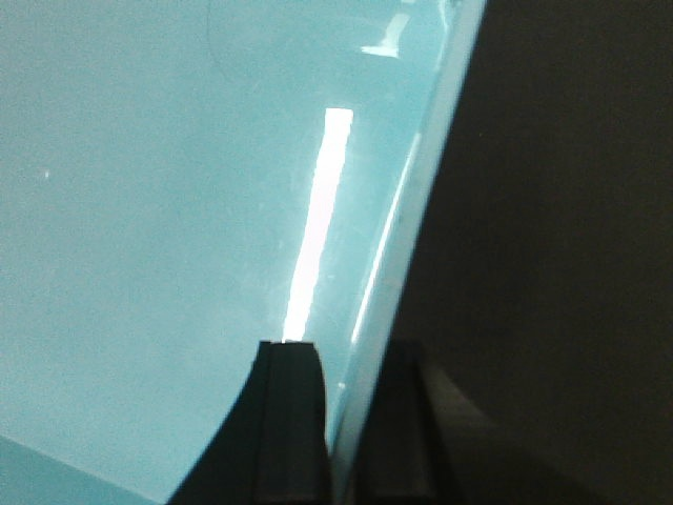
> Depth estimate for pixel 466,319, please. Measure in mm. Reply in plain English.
Pixel 466,319 has a depth from the camera of 368 mm.
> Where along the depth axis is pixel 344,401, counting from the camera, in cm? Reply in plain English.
The camera sees pixel 344,401 at a depth of 9.5 cm.
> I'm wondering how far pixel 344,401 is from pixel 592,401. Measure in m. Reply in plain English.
A straight line from pixel 592,401 to pixel 344,401 would be 0.329 m long.
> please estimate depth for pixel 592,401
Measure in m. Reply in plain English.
The z-distance from the camera to pixel 592,401 is 0.361 m.
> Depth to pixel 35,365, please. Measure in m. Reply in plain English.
The z-distance from the camera to pixel 35,365 is 0.212 m.
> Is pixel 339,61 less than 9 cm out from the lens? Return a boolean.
false
